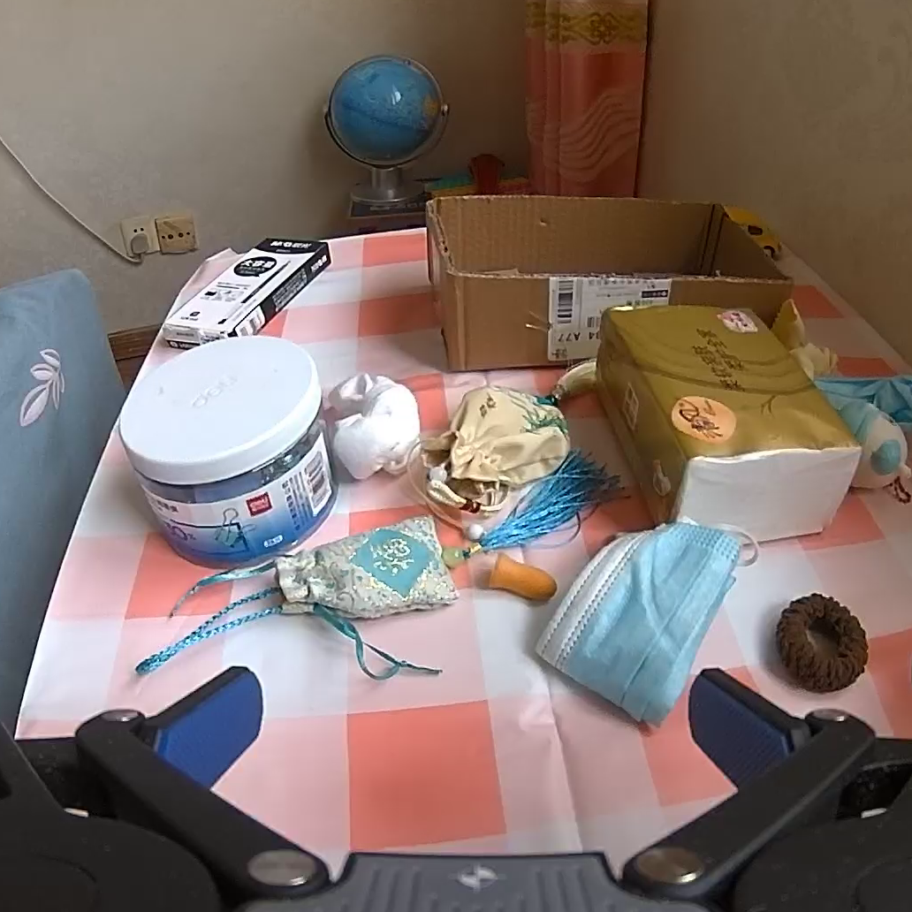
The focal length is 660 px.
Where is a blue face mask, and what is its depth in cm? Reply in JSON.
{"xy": [627, 627], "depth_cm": 24.4}
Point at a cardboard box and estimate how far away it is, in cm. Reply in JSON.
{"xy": [264, 280], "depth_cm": 47.0}
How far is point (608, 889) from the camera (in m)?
0.057
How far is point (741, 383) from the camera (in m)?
0.294
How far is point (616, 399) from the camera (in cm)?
34.2
